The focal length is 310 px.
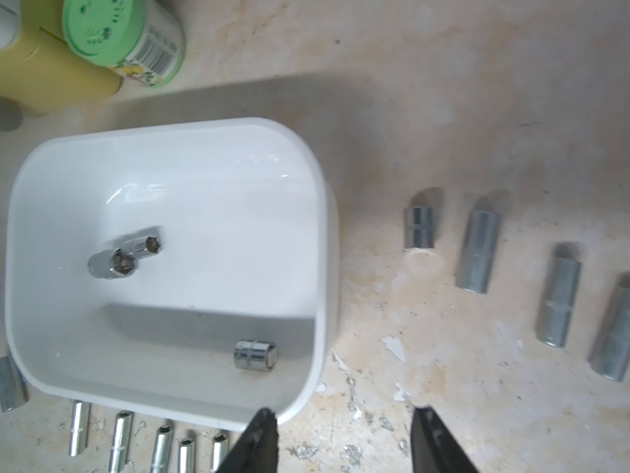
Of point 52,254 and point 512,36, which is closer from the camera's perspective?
point 512,36

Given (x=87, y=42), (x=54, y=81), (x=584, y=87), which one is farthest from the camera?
(x=54, y=81)

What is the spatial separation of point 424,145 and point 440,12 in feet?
0.278

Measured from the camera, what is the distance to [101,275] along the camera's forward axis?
272mm

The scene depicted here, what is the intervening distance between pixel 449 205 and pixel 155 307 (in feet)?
0.815

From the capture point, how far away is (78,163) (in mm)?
249

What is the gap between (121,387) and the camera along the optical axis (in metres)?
0.212

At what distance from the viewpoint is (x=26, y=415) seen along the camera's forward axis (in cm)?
32.5

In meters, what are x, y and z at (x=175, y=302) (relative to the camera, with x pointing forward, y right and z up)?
(0.268, -0.115, -0.052)

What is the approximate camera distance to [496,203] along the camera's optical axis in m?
0.195

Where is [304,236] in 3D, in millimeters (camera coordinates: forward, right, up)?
(233, -7, 0)

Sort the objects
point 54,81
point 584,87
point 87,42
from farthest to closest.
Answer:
point 54,81 > point 87,42 > point 584,87

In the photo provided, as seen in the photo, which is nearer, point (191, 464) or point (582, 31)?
point (582, 31)

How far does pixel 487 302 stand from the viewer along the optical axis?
0.194 m

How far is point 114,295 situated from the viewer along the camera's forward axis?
0.956 feet

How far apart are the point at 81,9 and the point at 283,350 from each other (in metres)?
0.277

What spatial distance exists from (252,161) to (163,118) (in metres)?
0.106

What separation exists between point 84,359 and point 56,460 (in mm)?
150

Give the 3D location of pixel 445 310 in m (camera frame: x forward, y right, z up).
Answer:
(0.202, 0.087, -0.046)

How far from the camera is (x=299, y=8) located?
0.247m

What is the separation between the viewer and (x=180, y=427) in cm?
26.5

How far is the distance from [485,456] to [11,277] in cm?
34.3

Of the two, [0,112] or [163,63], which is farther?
[0,112]
